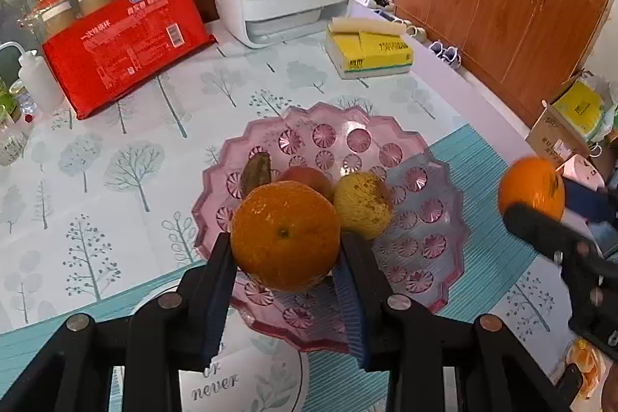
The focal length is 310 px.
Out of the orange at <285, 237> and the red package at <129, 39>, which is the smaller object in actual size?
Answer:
orange
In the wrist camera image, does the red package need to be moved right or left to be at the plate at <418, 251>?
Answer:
right
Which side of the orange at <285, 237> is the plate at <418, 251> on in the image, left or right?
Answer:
right
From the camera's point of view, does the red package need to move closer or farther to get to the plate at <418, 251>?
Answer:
closer
